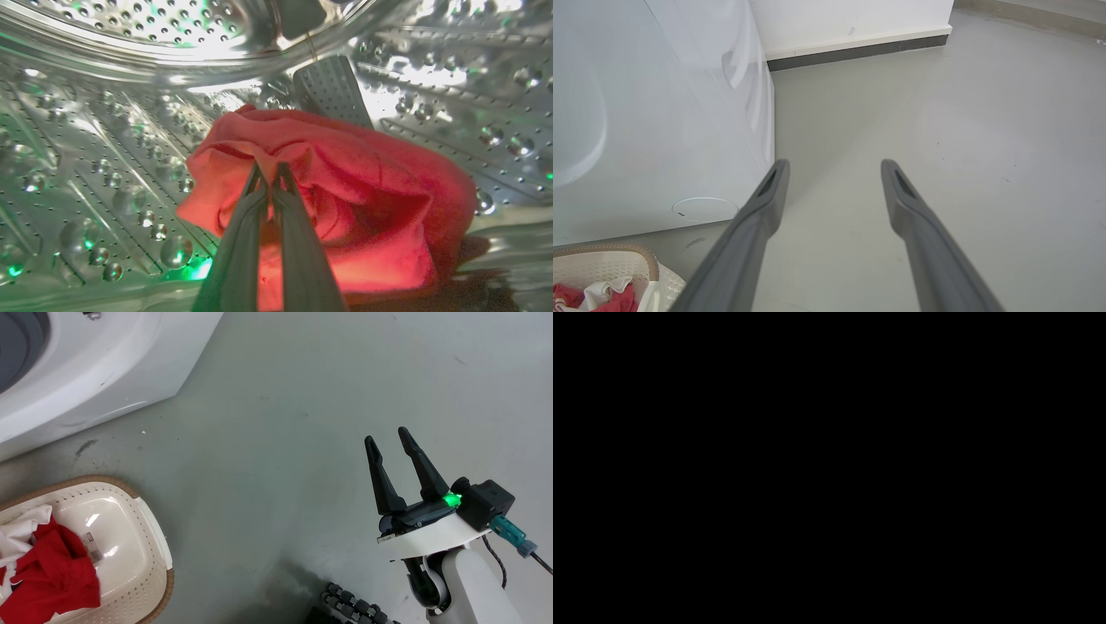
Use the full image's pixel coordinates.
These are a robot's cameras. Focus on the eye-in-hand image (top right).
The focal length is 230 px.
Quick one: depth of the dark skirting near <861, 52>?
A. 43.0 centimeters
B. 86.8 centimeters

B.

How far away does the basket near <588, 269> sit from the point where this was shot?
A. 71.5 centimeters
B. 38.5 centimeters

B.

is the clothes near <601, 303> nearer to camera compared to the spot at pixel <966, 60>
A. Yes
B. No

A.

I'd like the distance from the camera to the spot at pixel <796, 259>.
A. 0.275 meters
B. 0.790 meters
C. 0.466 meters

C.

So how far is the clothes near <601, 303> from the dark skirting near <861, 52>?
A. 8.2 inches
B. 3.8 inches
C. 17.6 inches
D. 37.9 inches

D.

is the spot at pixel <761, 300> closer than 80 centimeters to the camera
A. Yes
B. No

A.

